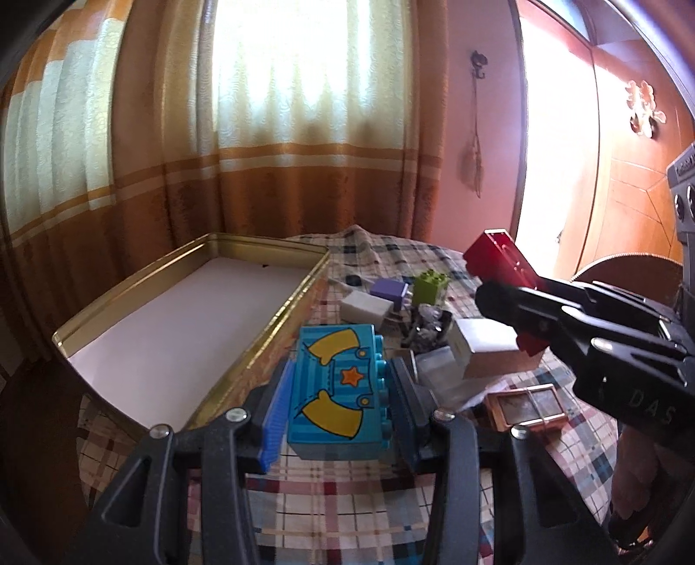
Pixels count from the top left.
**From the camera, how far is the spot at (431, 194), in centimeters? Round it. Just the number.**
67

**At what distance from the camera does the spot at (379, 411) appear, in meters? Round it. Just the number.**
0.10

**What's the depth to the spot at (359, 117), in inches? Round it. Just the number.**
25

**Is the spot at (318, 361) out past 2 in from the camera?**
Yes

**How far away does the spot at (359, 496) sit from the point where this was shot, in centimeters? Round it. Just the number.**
13

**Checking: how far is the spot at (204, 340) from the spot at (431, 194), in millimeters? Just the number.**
675

